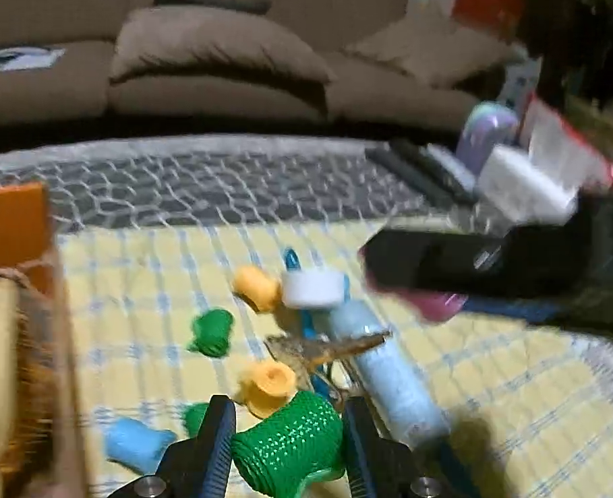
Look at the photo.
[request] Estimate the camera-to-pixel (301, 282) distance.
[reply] It's 272 mm away.
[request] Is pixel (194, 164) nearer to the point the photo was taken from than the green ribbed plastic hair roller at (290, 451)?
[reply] No
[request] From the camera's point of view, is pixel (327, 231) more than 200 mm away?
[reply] Yes
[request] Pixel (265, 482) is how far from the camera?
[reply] Somewhere near 102 mm.
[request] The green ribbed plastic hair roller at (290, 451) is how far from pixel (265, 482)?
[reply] Somewhere around 11 mm.
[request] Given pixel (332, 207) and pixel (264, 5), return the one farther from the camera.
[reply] It would be pixel (264, 5).
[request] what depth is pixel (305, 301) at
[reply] About 269 mm from the camera.
